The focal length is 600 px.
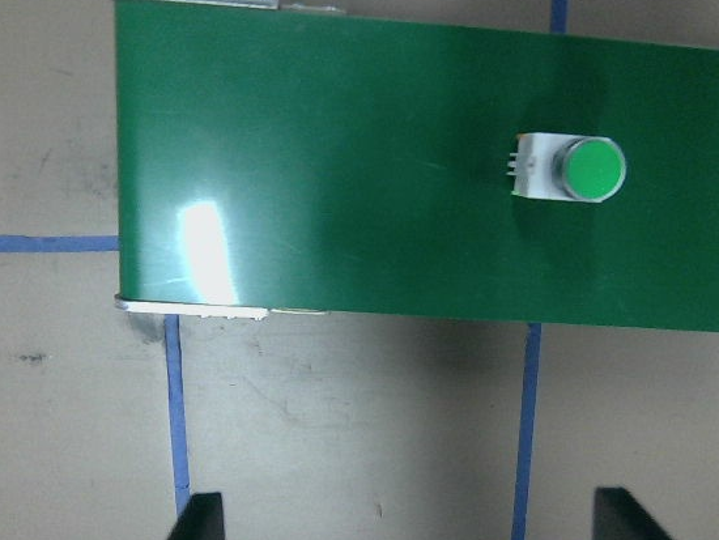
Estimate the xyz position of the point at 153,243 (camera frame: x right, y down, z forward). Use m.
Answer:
(-0.112, -0.014, 0.331)

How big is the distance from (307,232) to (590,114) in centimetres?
16.7

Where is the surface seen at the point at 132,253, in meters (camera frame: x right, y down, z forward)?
(-0.124, -0.009, 0.332)

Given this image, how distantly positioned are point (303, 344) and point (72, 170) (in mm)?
189

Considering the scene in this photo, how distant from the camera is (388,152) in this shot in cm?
32.8

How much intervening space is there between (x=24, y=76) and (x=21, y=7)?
4.1cm

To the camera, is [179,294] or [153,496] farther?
[153,496]

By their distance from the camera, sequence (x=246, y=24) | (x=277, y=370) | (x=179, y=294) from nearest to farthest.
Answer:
(x=246, y=24), (x=179, y=294), (x=277, y=370)

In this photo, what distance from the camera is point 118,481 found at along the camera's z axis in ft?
1.427

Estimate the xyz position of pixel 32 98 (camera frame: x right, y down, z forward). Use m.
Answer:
(-0.207, -0.108, 0.382)

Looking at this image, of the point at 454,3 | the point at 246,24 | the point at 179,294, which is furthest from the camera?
the point at 454,3

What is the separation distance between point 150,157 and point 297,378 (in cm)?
18.3

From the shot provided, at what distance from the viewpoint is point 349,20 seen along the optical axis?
12.42 inches

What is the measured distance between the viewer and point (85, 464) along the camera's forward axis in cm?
43.1

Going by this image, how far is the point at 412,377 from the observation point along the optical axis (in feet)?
1.402

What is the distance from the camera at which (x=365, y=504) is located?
1.461 ft

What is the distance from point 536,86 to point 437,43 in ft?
0.192

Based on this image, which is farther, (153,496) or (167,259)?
(153,496)

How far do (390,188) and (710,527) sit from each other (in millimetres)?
375

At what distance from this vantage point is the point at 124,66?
12.40 inches

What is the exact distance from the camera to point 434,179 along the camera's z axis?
332 mm

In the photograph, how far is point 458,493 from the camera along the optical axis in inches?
17.57

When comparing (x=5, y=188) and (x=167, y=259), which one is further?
(x=5, y=188)
